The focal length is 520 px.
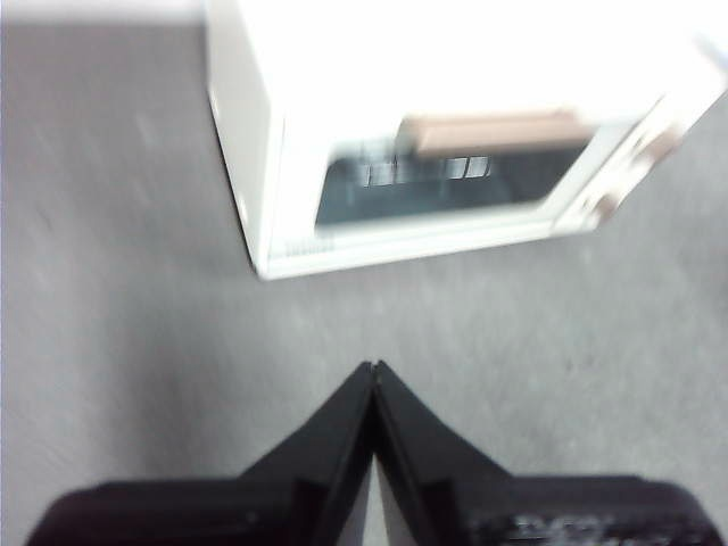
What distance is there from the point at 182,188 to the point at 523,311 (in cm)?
33.5

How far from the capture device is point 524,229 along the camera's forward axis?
506 mm

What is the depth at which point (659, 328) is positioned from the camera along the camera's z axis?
0.53 metres

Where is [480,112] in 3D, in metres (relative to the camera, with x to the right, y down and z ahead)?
(0.070, -0.104, 0.334)

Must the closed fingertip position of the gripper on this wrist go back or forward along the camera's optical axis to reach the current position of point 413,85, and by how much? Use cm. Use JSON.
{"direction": "forward", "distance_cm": 19.1}

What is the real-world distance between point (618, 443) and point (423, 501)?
44.2cm

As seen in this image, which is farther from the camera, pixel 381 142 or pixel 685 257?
pixel 685 257

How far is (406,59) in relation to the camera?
1.072 ft

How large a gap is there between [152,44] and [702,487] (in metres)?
0.68

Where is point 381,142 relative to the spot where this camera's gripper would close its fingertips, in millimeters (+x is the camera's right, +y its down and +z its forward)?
(5, -112, 202)

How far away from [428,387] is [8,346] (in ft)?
1.01

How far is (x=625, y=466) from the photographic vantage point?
0.43 metres

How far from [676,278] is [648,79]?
0.882ft

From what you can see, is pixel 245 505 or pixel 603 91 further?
pixel 603 91

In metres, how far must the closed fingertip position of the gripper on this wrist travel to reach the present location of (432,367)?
0.32

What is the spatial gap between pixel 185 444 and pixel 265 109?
0.23 meters

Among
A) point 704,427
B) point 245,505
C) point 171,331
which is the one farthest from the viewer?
point 704,427

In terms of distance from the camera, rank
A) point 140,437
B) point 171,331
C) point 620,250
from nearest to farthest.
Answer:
1. point 140,437
2. point 171,331
3. point 620,250

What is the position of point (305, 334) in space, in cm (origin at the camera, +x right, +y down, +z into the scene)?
(-5.5, 5.0, 42.0)

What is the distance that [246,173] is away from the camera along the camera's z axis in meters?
0.37

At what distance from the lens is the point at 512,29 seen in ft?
1.24

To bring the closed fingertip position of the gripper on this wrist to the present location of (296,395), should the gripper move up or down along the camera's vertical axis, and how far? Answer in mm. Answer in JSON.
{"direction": "down", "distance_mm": 63}

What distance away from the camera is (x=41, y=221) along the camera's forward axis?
41.4 centimetres

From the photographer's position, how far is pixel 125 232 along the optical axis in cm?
42.8

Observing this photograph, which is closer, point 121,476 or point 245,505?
point 245,505

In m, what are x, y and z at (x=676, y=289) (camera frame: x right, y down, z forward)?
(0.327, 0.017, 0.559)

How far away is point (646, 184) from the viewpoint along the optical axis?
63.7cm
